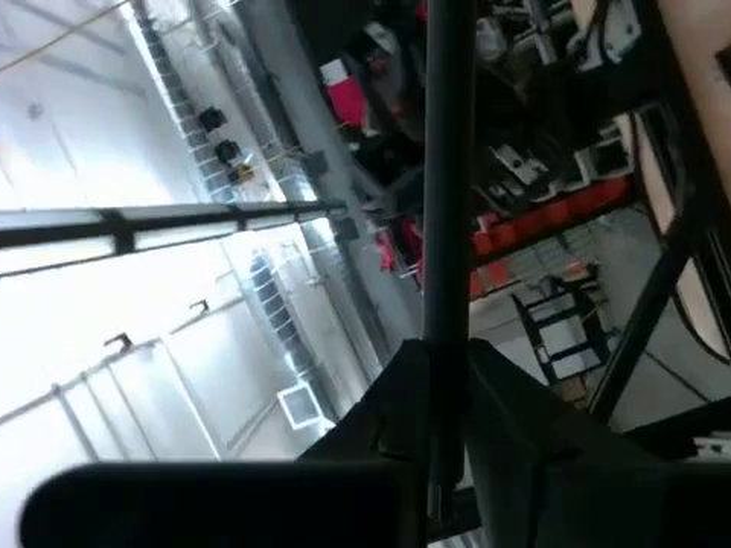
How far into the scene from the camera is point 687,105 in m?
0.44

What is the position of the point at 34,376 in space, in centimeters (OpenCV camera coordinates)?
(-154.0, 48.0, 236.5)

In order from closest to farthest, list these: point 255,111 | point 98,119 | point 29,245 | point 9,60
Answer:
1. point 29,245
2. point 9,60
3. point 98,119
4. point 255,111

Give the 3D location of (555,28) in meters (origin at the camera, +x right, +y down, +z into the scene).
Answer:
(0.750, -0.972, 1.902)

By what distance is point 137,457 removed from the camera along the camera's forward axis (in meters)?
2.75

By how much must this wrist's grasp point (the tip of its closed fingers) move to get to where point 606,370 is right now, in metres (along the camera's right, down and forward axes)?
(0.234, 0.081, 0.388)

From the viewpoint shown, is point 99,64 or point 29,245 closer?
point 29,245

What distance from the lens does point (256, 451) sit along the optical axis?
360.3 cm

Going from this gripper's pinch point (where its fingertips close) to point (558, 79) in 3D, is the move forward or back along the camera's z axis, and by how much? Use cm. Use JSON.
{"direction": "forward", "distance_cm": 34.9}

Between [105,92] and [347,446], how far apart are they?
13.636 ft

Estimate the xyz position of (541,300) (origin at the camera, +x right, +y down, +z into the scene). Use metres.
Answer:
(1.670, 0.253, 4.583)

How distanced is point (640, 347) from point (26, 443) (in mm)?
2573

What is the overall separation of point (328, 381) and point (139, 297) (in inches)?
73.64

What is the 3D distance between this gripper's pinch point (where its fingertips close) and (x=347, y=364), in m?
4.54

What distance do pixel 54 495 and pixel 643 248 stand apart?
3.41 metres

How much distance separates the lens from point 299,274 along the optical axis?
445.5 centimetres

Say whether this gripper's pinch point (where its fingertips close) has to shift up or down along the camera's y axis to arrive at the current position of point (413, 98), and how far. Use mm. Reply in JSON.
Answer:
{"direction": "up", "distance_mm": 132}

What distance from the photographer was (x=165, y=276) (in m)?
3.42

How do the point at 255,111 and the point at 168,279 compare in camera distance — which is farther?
the point at 255,111

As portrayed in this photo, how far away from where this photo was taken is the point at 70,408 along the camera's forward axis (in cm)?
247.6

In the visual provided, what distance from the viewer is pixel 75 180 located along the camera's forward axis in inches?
119.87

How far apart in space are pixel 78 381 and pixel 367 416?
2.93 meters

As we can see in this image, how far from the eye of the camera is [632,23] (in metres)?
0.44

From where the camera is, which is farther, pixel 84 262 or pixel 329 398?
pixel 329 398

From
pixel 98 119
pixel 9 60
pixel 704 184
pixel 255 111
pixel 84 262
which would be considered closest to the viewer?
pixel 704 184

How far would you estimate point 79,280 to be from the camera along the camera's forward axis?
276.9cm

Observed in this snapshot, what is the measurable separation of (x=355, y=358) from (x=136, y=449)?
2.25 m
